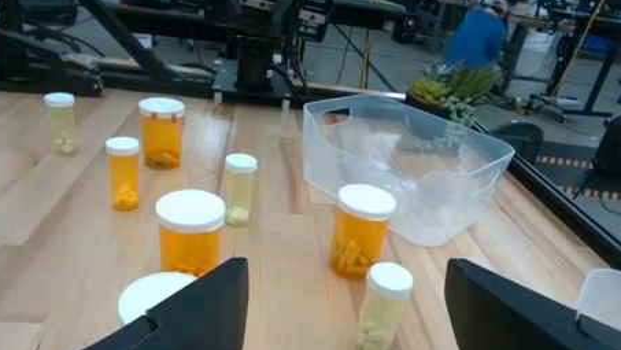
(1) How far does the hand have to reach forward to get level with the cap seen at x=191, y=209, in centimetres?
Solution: 18.3 cm.
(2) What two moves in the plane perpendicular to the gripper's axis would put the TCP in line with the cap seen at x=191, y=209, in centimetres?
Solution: Left 9.3 cm; down 5.6 cm.
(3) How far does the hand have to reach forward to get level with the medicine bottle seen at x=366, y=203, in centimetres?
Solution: 22.5 cm.
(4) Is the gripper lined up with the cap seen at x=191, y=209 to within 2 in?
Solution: No.
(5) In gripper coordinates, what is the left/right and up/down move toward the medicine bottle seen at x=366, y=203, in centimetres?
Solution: Right 3.1 cm; down 6.9 cm.
